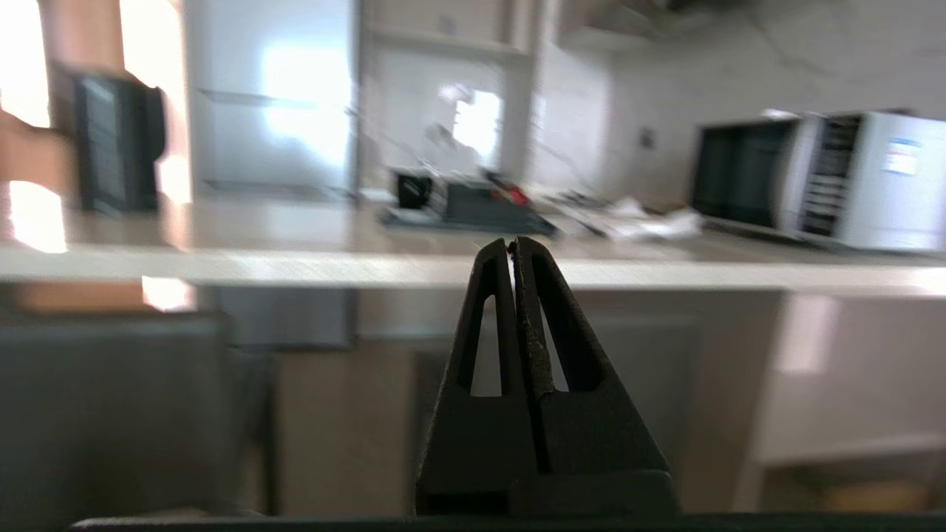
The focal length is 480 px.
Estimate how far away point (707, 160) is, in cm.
131.9
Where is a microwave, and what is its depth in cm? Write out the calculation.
Pixel: (832, 179)
Edges: (818, 115), (818, 241)
Span in the image = 241 - 115 = 126 px
Actual span: about 27.5 cm
Distance = focal length * actual span / span in the image = 480 * 27.5 / 126 = 104.8 cm
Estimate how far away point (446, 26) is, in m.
2.79
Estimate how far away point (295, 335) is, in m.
2.35
